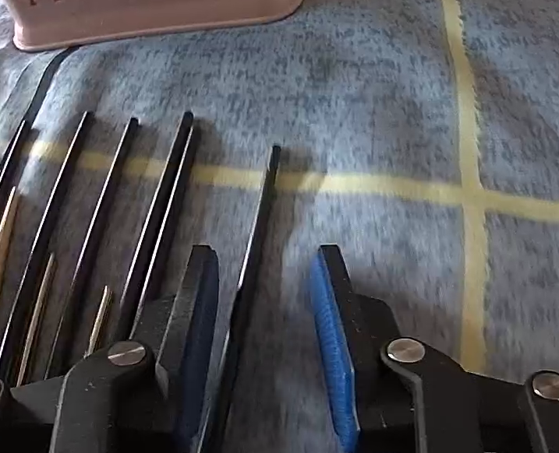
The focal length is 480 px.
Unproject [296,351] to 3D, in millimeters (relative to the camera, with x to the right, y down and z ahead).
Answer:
(5, 33, 124)

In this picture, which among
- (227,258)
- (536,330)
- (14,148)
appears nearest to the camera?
(536,330)

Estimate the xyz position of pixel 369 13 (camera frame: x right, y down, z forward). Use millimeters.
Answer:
(38, -86, 180)

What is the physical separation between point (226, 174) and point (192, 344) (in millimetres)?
74

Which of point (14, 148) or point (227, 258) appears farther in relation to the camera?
point (14, 148)

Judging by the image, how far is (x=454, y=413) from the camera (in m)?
0.068

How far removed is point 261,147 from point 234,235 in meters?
0.033

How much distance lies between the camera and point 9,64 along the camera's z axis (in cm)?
19.3

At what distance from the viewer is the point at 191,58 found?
6.96 inches

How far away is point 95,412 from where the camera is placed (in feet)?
0.219

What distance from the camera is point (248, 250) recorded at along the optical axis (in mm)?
139

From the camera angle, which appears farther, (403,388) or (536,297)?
(536,297)

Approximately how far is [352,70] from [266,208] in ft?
0.208

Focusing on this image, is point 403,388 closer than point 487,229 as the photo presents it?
Yes

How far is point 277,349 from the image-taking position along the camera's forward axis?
0.125m

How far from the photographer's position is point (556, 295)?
0.395 feet

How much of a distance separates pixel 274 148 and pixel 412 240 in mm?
54

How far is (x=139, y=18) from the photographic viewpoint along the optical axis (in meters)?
0.190

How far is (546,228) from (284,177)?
8.3 centimetres

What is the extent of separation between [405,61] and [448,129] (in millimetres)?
35

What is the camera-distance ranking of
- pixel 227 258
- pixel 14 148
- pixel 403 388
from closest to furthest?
pixel 403 388
pixel 227 258
pixel 14 148

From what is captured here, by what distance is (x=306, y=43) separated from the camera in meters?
0.175

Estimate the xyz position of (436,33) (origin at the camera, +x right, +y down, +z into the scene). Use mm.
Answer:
(63, -73, 170)
